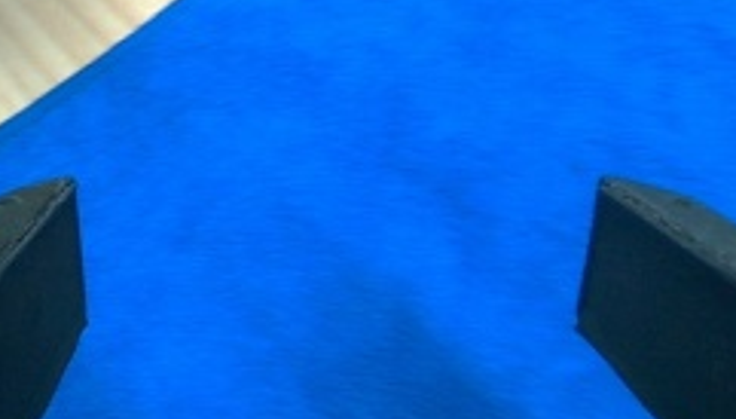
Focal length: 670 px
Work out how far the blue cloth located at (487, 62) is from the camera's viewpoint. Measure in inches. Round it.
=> 8 in.
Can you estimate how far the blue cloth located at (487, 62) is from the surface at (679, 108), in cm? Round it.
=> 5 cm.
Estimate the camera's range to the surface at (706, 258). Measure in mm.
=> 79 mm.
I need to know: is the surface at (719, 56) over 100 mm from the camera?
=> Yes.
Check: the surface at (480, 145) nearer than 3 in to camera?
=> No.
